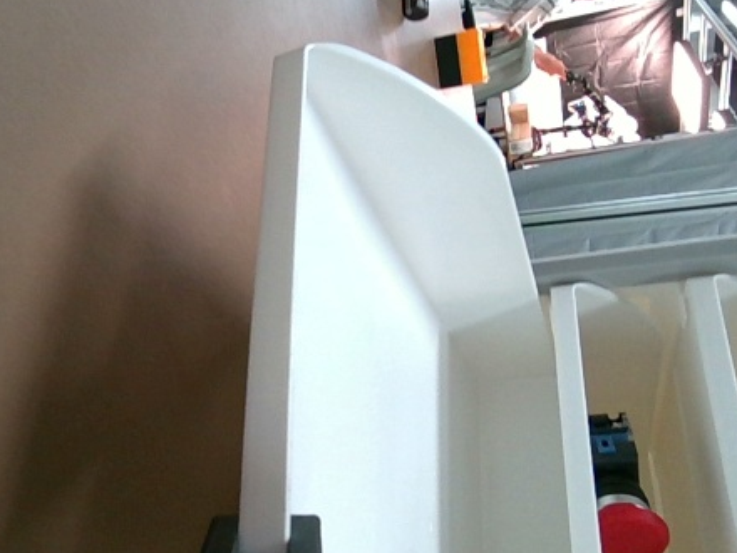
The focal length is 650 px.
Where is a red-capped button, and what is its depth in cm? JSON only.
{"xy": [633, 535], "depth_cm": 29.6}
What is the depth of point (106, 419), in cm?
22.4
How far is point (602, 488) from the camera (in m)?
0.309
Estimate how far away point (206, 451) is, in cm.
28.4
